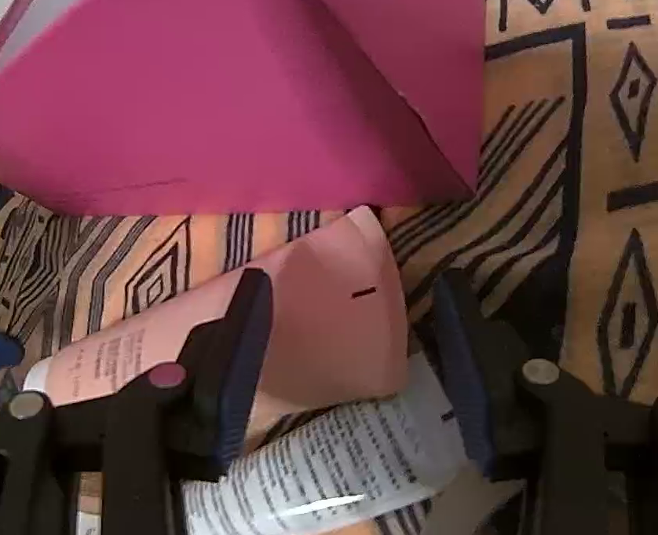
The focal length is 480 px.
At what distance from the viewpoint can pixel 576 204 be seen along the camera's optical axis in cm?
11.2

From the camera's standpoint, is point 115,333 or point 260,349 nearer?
point 260,349

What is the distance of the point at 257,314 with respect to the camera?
10.7 centimetres

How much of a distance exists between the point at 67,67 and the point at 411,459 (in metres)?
0.131

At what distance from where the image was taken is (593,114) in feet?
0.379

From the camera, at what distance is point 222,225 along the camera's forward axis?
7.57 inches

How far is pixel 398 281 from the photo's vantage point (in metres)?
0.132

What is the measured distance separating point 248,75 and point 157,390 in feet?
0.215

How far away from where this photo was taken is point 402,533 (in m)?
0.108

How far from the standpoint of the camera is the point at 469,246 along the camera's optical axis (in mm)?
128

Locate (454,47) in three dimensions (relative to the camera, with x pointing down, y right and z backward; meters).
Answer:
(-0.061, 0.036, -0.123)

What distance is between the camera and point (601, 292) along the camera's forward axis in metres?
0.102

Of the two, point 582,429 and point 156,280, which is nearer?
point 582,429

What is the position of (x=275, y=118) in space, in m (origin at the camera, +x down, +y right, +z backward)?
(-0.035, -0.013, -0.110)

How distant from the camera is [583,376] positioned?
0.323 feet

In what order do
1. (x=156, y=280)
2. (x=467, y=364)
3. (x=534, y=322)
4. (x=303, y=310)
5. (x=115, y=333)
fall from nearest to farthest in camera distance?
(x=467, y=364) < (x=534, y=322) < (x=303, y=310) < (x=115, y=333) < (x=156, y=280)

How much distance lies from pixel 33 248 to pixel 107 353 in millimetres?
198

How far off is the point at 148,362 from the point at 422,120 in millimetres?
111

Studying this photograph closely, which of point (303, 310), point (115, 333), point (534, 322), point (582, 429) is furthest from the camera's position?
point (115, 333)

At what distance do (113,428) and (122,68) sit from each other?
0.080 m

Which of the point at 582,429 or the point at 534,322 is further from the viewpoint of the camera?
the point at 534,322

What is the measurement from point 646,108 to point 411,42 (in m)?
0.068

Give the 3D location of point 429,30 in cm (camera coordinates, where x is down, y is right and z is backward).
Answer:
(-5.9, 2.5, -10.9)
